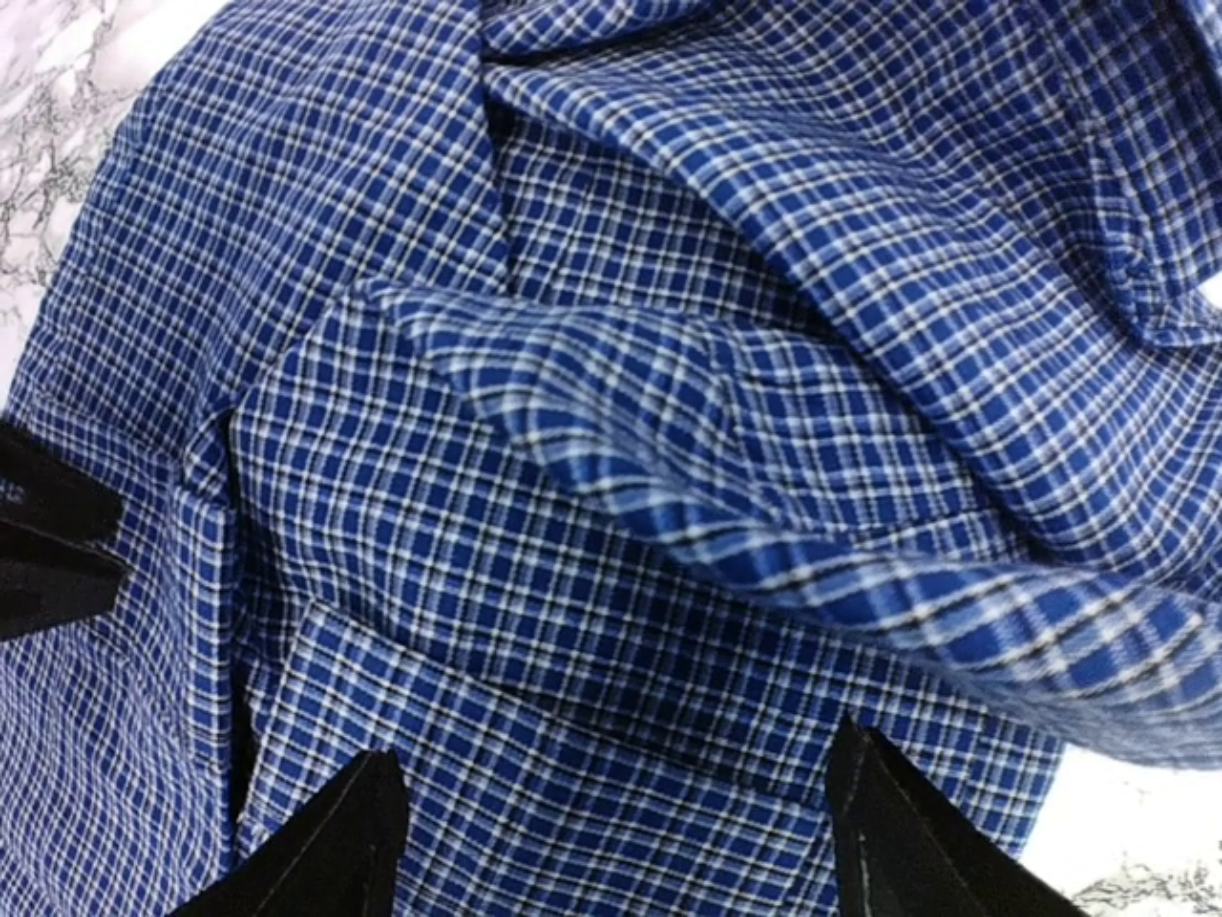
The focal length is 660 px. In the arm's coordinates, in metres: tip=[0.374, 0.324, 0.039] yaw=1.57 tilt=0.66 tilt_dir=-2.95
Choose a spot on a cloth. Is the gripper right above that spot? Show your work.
Cloth: at (472, 268)
Where the gripper would land: (610, 770)
Error right in the picture ≈ -0.027 m
Error up in the picture ≈ 0.095 m
Picture right, in the arm's axes = (cos(yaw), sin(yaw)) = (cos(1.57), sin(1.57)) = (0.001, 1.000)
Picture up, in the arm's axes = (-sin(yaw), cos(yaw)) = (-1.000, 0.001)
Move = error right · picture right + error up · picture up = -0.027 · (0.001, 1.000) + 0.095 · (-1.000, 0.001) = (-0.095, -0.027) m
Goal = tip + move = (0.374, 0.324) + (-0.095, -0.027) = (0.279, 0.297) m
Length of the move = √((-0.095)² + (-0.027)²) = 0.099 m
Lined up (within 0.02 m)? 0.099 ≥ 0.02, so no
